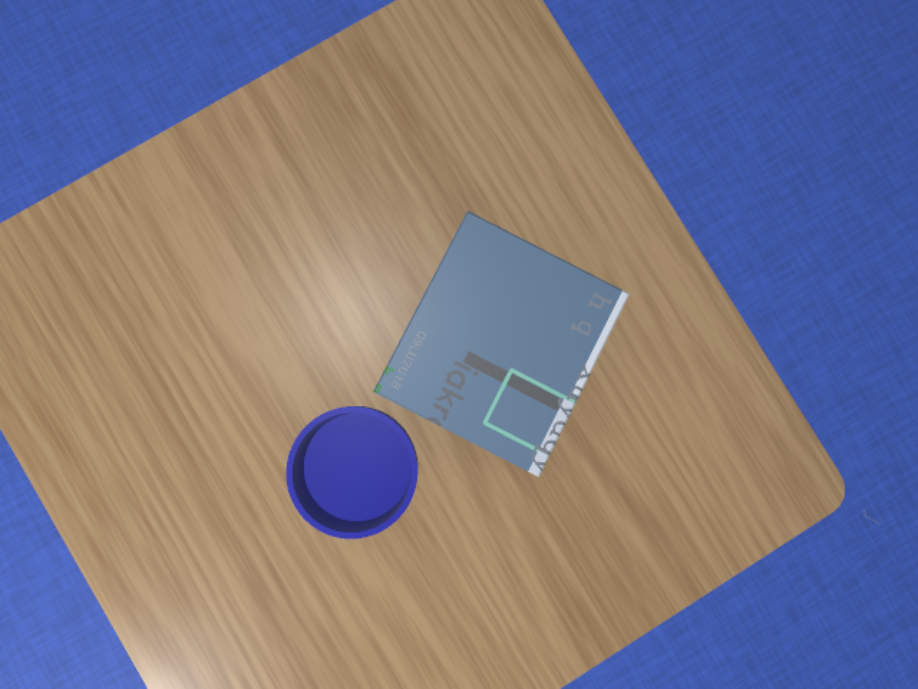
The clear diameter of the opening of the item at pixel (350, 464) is 48 millimeters.
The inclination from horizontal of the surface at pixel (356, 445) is 0°.
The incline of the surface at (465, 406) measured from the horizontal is 0°.
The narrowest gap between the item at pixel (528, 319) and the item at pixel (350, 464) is 6 millimeters.
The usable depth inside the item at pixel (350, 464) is 16 millimeters.
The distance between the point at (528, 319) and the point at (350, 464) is 97 millimeters.
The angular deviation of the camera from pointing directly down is 4°.
